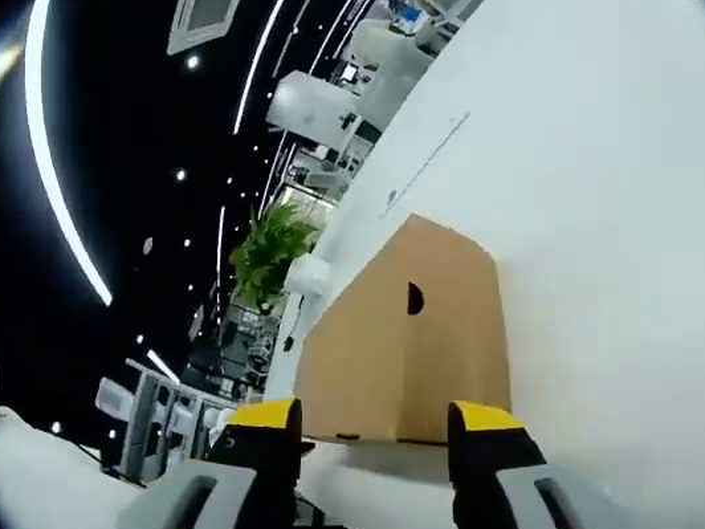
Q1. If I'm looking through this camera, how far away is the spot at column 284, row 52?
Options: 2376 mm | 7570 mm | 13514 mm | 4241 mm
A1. 4241 mm

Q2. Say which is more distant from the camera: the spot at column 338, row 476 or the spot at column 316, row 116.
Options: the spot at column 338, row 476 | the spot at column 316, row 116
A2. the spot at column 316, row 116

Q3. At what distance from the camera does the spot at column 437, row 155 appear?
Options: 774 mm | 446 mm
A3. 446 mm

